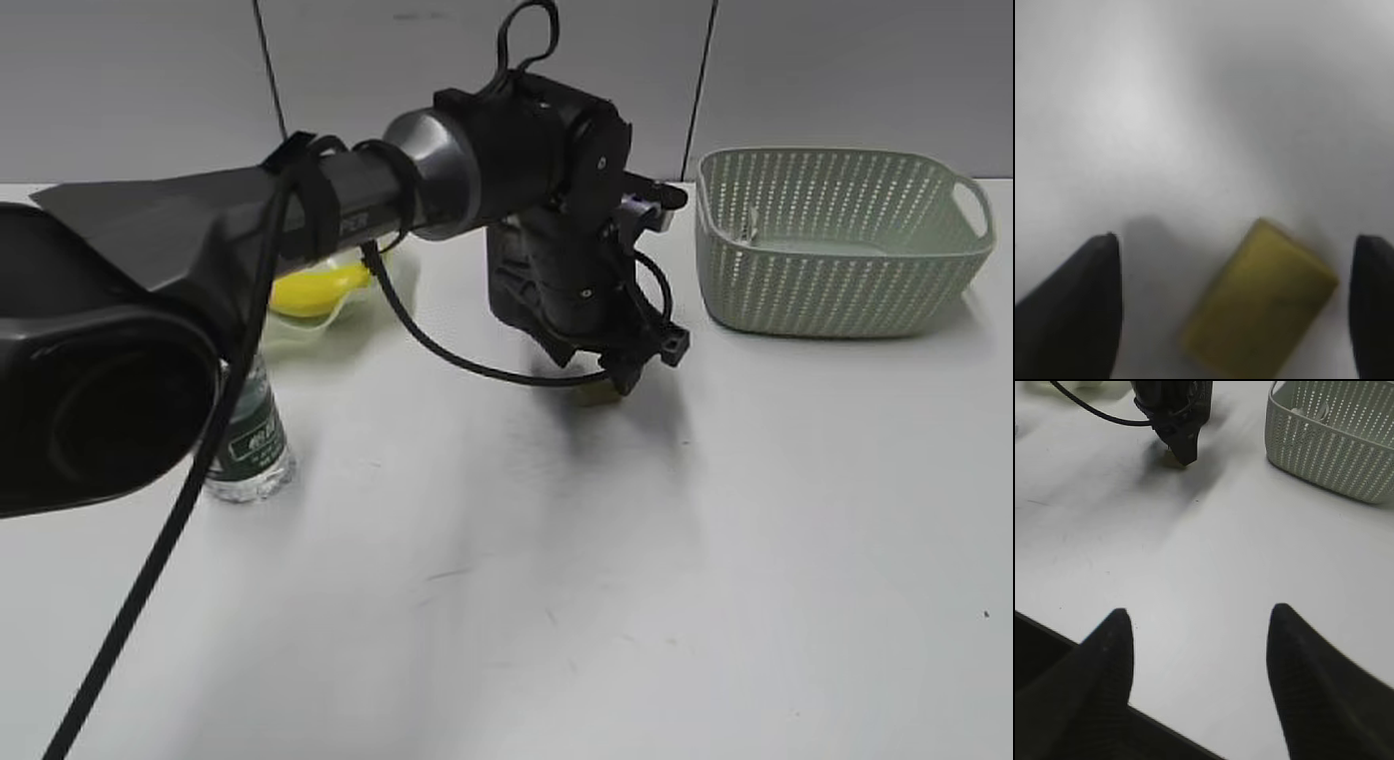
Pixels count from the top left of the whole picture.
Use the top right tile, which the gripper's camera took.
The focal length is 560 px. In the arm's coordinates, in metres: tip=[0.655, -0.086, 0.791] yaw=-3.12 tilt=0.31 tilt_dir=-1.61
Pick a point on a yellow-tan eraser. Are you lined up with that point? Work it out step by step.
Yellow-tan eraser: pixel (1259, 307)
Where the gripper would land: (1234, 275)
Error right in the image: about 0.006 m
Error up in the image: about -0.007 m
Image right, in the arm's axes = (cos(yaw), sin(yaw)) = (cos(-3.12), sin(-3.12)) = (-1.000, -0.022)
Image up, in the arm's axes = (-sin(yaw), cos(yaw)) = (0.022, -1.000)
Move = error right * image right + error up * image up = 0.006 * (-1.000, -0.022) + (-0.007) * (0.022, -1.000) = (-0.006, 0.007) m
Target = tip + move = (0.655, -0.086) + (-0.006, 0.007) = (0.649, -0.079) m
Distance to move = sqrt((-0.006)^2 + 0.007^2) = 0.009 m
Lined up (within 0.02 m)? 0.009 < 0.02, so yes
